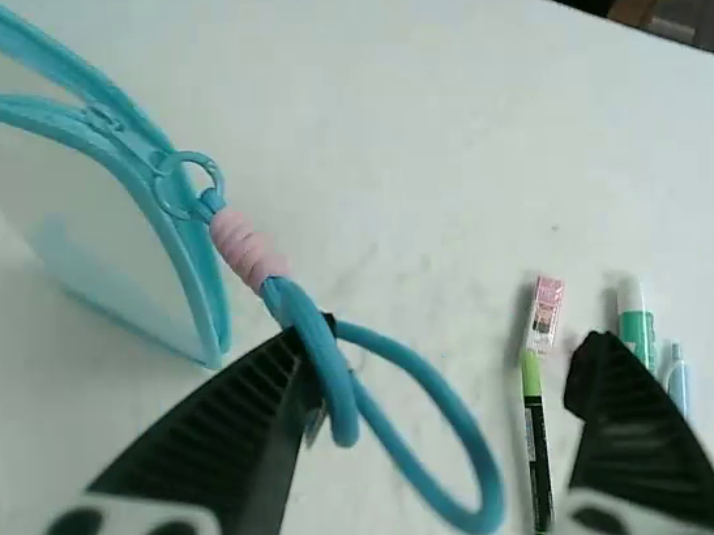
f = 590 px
The camera sees the pale blue pen at (678, 372) at a depth of 0.355 metres.
The distance from the camera to the green-capped pen at (537, 444) is 0.334 metres.
From the look of it, the spot at (43, 456) is 0.343 metres from the camera.
The spot at (518, 384) lies at roughly 0.355 metres from the camera.
Straight-line distance, the pale blue pen at (678, 372) to the green-capped pen at (537, 444): 0.102 metres.
Looking through the camera, the spot at (544, 419) is about 0.348 metres away.
The distance from the camera to the spot at (598, 302) is 0.372 metres.
